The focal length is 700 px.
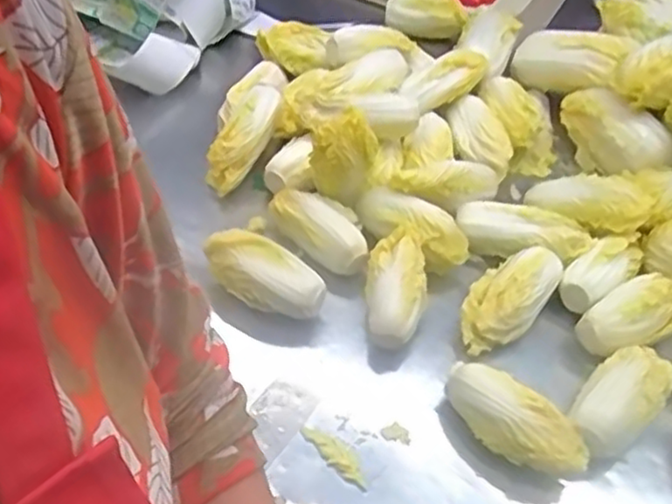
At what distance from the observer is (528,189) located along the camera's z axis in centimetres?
75.1

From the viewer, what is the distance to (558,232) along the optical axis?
2.185ft

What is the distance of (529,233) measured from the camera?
26.09 inches

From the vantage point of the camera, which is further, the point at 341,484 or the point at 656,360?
the point at 656,360

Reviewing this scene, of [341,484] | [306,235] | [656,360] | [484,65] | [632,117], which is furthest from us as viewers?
[484,65]

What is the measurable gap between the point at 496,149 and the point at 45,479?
633 mm

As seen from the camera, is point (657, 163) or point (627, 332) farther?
point (657, 163)

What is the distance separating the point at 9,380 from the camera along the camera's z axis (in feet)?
0.625

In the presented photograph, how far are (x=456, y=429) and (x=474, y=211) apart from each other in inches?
8.86

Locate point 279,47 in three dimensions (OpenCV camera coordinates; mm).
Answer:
(-67, -238, 831)

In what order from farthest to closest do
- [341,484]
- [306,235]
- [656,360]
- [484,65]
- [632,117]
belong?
[484,65], [632,117], [306,235], [656,360], [341,484]

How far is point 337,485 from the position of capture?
20.33 inches

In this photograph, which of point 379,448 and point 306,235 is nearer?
point 379,448

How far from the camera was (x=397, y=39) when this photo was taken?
83.2cm

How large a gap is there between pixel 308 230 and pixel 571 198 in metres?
0.257

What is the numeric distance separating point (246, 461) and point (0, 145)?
0.717 feet

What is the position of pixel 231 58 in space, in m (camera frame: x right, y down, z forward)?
(-0.140, -0.258, 0.944)

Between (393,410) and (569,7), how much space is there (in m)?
0.880

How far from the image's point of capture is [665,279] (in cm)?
62.2

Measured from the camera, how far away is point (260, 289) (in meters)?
0.602

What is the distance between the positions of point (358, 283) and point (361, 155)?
0.383 feet

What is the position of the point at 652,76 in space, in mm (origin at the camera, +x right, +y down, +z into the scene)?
(317, -175, 731)

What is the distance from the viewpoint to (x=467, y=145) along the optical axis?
2.526ft
